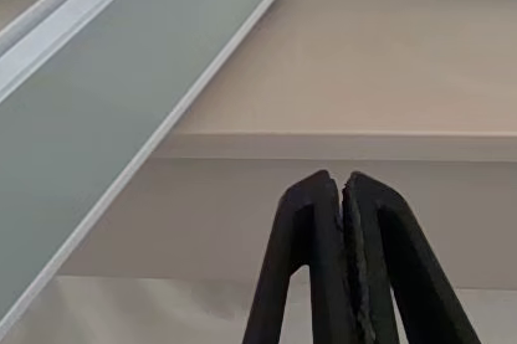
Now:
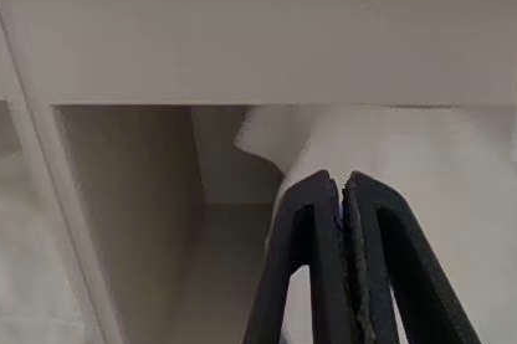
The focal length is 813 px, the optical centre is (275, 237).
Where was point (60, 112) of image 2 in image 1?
out of view
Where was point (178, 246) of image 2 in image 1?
out of view
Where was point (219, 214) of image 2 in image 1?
hidden
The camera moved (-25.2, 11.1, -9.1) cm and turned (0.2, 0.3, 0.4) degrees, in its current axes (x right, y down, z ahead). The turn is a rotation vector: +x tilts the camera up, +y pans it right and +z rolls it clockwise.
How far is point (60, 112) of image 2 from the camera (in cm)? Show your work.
Same point in image 1: out of view, so can't triangulate
Estimated depth ≈ 58.7 cm
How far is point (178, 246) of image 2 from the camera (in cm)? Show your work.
Same point in image 1: out of view, so can't triangulate
Estimated depth ≈ 92.6 cm
